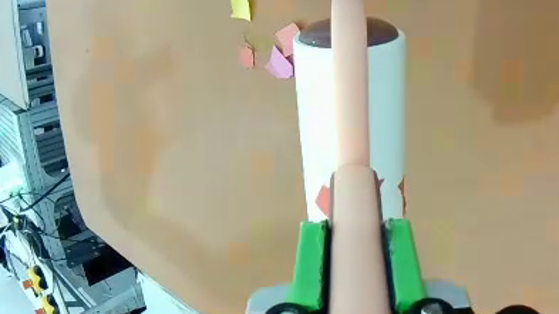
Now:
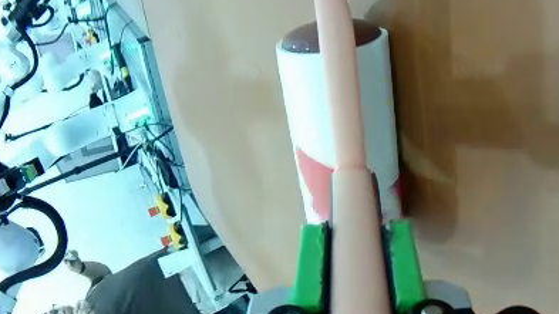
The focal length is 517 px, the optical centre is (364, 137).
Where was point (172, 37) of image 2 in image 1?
[78, 55]
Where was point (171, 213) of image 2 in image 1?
[43, 286]
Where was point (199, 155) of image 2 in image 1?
[93, 156]
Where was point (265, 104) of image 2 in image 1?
[160, 67]
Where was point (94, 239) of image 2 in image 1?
out of view
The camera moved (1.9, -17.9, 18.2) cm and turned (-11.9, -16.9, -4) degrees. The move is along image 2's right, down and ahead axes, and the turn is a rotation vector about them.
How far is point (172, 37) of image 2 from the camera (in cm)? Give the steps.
Match in image 1: (78, 55)
Lens distortion: too large to triangulate
Depth ≈ 55.7 cm
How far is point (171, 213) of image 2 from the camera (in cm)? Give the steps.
Match in image 1: (43, 286)
Lens distortion: too large to triangulate
Depth ≈ 189.3 cm
